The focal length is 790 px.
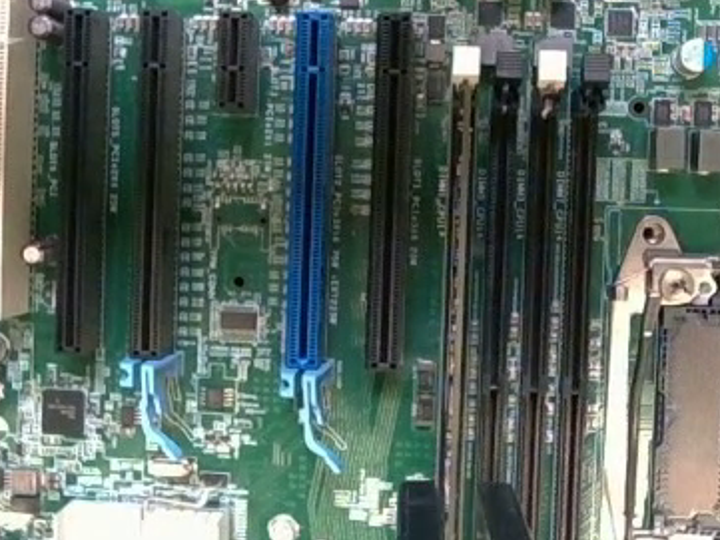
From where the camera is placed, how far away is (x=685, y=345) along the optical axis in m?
0.199

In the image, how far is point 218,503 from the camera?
218 mm

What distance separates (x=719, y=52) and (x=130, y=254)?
16.2 cm

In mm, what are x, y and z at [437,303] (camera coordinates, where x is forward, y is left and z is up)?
(206, -21, -9)

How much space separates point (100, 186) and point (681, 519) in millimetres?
175

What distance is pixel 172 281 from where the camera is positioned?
212 mm

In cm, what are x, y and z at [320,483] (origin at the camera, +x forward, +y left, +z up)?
(21.4, 1.0, -5.7)

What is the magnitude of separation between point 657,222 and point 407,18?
0.082 meters

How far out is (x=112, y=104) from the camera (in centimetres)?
21.1

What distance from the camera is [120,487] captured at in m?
0.220

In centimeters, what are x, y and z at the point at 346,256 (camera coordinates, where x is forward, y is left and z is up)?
(20.8, 0.3, 0.4)

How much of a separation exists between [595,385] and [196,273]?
4.29 inches

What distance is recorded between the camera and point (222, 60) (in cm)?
19.9

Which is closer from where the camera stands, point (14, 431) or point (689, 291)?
point (689, 291)

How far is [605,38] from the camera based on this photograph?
196 millimetres

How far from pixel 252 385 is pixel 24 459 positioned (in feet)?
0.220

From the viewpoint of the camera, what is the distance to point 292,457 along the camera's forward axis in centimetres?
21.5

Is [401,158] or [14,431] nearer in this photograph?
[401,158]

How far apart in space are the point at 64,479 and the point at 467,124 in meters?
0.145

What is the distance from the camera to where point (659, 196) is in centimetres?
19.8
